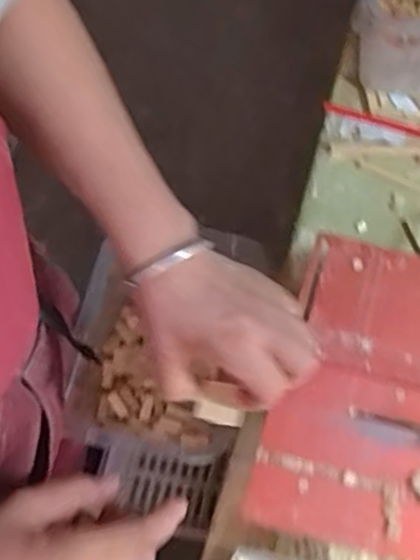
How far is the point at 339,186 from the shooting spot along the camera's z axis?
0.710 metres

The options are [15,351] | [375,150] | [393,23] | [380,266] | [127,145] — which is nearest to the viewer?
[15,351]

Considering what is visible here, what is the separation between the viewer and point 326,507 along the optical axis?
0.484m

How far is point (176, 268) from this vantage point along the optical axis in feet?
1.437

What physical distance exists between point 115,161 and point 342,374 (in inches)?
9.66

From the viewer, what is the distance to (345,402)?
507 millimetres

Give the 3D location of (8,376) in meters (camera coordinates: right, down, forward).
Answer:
(-0.099, 0.047, 0.346)

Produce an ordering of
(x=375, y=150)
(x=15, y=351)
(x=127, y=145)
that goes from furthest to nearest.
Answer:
(x=375, y=150) > (x=127, y=145) > (x=15, y=351)

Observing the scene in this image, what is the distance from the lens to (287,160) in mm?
1617

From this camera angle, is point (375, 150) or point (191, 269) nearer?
point (191, 269)

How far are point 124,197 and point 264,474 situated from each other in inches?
9.25

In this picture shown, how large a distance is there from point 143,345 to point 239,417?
27.6cm

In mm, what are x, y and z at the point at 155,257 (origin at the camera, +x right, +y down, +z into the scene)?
(-35, -16, 438)

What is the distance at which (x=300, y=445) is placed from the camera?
0.499 m

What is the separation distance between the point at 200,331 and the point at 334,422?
14.7cm

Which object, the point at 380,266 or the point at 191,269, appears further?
the point at 380,266

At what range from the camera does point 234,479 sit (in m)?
0.610

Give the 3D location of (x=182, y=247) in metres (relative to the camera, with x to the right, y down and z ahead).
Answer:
(-0.017, -0.023, 0.446)

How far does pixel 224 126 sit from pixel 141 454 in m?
1.205

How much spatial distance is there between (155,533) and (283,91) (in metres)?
1.368

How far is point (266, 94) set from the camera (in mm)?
1634

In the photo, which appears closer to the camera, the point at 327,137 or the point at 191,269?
the point at 191,269

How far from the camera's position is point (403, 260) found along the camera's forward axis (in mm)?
548
